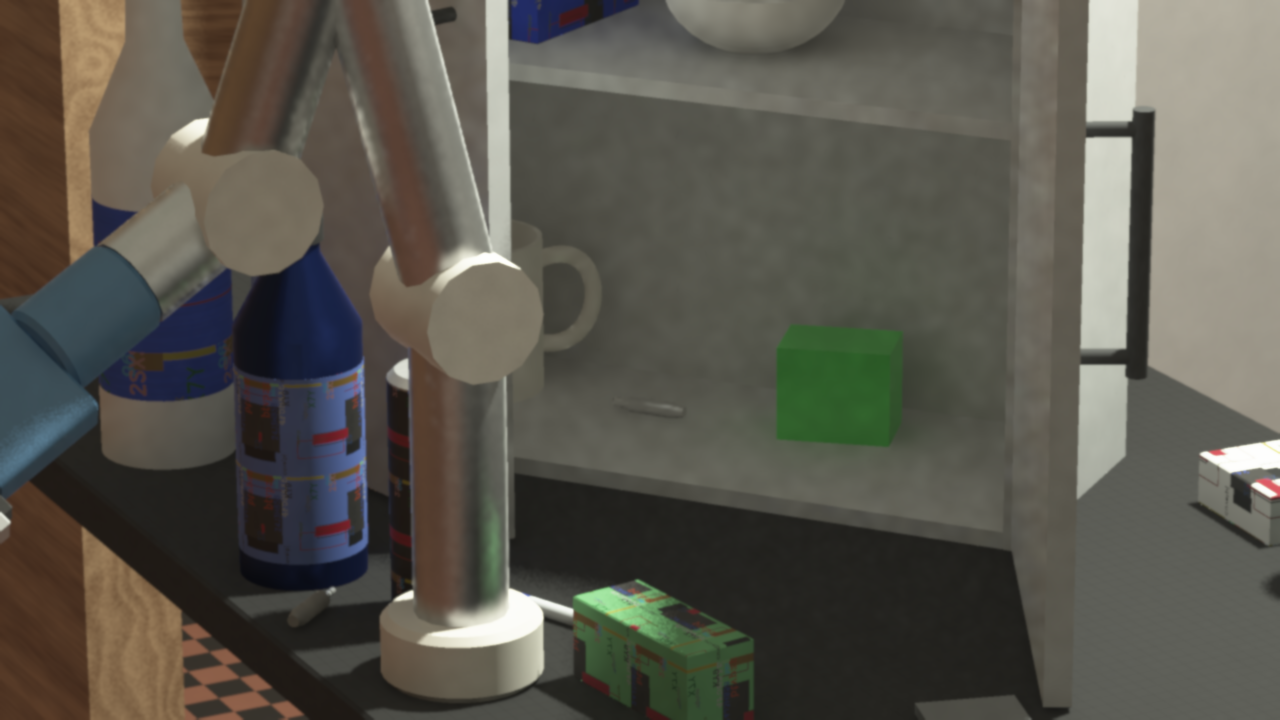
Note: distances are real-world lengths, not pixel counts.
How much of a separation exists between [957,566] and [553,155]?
40.9cm

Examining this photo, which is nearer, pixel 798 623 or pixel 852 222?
pixel 798 623

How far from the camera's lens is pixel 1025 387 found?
8.298 ft

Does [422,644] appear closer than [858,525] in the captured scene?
Yes

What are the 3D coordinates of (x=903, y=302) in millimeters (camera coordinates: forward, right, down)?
(2808, 149, -33)

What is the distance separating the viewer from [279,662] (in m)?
2.520

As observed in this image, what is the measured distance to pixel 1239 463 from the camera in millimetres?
2679

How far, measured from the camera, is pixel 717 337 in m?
2.866

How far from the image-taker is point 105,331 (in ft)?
7.652

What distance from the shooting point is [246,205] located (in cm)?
235.6

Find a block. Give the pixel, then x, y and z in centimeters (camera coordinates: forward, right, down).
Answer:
(839, 385), at (276.0, 11.1, 1.4)

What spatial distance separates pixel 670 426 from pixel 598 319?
12.2 cm

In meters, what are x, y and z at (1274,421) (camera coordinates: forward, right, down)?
(4.834, 0.619, 0.060)

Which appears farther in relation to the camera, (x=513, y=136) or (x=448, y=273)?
(x=513, y=136)

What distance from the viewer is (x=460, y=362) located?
2386 mm

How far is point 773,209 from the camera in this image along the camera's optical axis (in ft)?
9.273

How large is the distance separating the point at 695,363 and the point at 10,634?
4.075 feet

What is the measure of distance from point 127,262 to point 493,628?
0.265m

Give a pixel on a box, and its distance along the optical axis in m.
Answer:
[661, 655], 2.401 m
